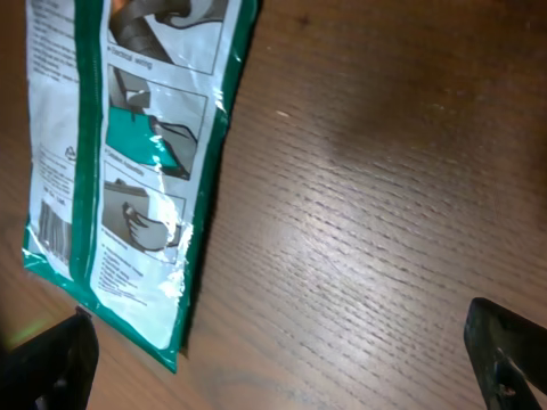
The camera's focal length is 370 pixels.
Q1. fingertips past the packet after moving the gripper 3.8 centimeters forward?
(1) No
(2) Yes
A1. 1

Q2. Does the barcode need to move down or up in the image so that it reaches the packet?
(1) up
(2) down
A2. 1

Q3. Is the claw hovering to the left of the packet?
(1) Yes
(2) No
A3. 2

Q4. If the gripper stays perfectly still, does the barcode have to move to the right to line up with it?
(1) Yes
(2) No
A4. 1

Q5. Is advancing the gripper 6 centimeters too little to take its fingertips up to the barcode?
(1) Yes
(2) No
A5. 1

